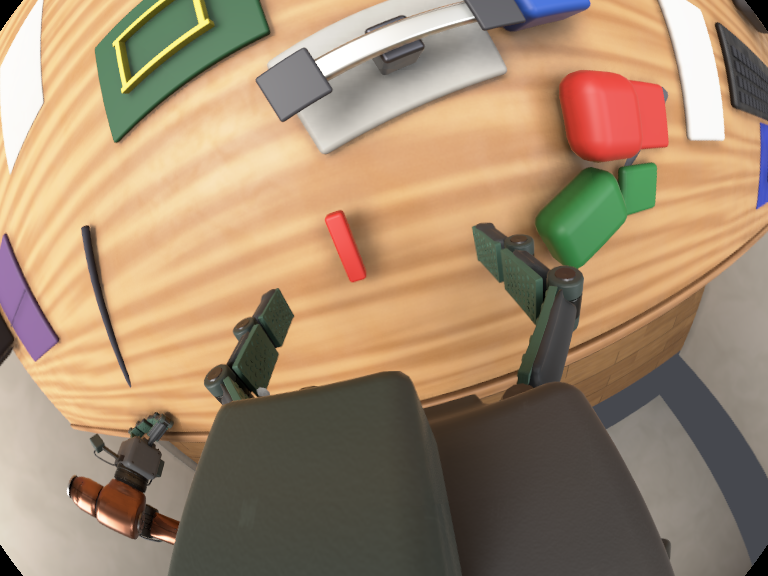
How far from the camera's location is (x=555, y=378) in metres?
0.069

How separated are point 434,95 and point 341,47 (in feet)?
0.256

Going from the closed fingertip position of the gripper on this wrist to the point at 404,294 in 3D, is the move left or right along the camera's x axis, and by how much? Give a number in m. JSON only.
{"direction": "right", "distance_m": 0.023}

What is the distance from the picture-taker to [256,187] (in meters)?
0.196

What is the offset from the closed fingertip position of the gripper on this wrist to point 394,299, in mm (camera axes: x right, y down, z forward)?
(14, 18, 82)

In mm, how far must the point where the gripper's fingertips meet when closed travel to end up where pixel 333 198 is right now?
79

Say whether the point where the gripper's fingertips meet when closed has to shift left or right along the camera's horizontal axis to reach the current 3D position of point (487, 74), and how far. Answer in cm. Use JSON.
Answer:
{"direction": "right", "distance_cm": 8.0}

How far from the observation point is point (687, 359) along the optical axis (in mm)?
1567

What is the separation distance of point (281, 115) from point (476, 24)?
0.159 meters

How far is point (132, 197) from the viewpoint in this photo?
183mm

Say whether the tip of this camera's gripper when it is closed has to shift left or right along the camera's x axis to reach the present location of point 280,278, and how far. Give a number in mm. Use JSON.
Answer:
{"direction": "left", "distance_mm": 88}

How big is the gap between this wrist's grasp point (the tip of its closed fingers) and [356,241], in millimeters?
64

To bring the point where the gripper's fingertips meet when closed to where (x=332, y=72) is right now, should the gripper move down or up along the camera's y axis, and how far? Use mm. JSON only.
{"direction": "up", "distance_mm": 111}

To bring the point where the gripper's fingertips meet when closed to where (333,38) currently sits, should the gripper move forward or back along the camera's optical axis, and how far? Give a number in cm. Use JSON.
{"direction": "back", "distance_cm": 3.6}

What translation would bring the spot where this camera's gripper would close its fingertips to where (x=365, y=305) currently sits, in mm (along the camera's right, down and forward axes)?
(-13, 24, 84)

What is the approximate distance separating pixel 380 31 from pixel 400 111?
0.065 meters

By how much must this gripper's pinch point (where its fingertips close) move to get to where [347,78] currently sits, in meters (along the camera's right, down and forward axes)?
(-0.021, -0.137, -0.019)

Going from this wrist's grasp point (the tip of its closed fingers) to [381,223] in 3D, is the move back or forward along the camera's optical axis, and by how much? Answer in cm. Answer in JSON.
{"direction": "forward", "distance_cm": 4.6}

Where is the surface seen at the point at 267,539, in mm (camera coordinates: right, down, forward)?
(-11, 24, 17)

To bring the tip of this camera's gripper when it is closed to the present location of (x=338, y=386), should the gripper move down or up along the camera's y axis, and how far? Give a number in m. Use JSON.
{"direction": "down", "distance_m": 0.020}
